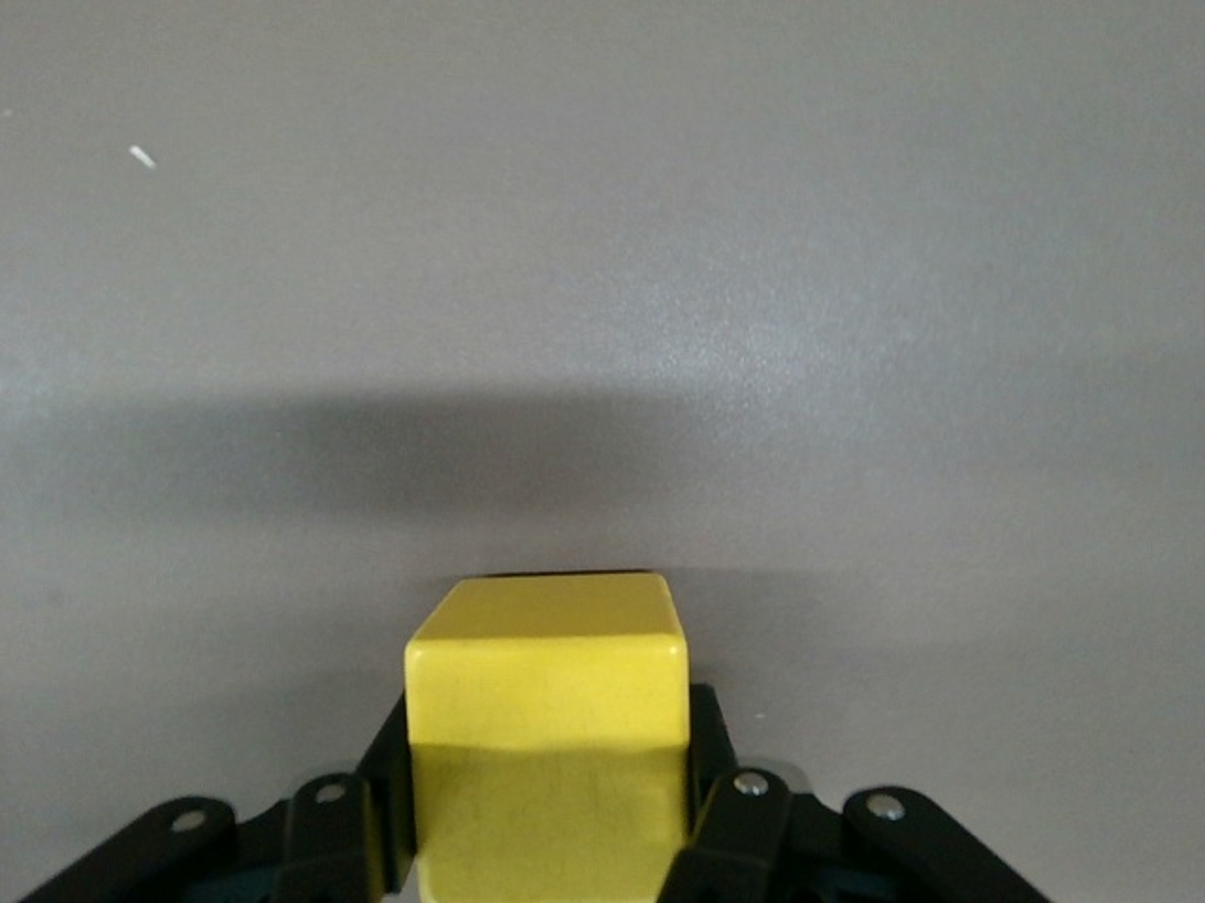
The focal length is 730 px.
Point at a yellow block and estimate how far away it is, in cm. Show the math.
Position in the image: (546, 681)
Edge pixels: (411, 738), (688, 738)
Size in the image = 688 − 411 = 277 px
Physical size ≈ 5.0 cm
Distance = focal length × physical size ÷ size in the image = 730 × 5.0 ÷ 277 = 13.2 cm
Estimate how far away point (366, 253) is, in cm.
17.0
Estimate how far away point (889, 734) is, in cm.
17.9
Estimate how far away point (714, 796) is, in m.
0.112
